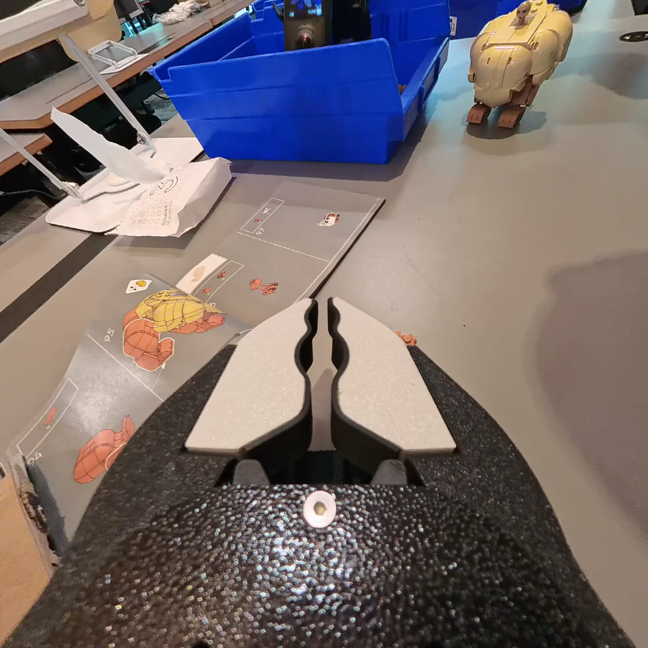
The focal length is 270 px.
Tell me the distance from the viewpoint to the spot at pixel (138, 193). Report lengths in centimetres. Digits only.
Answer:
36.8
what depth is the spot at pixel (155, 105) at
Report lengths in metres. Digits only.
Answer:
2.233
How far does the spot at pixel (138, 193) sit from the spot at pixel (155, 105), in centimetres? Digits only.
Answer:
272.0
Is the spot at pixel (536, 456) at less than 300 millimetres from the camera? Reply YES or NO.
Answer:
YES.
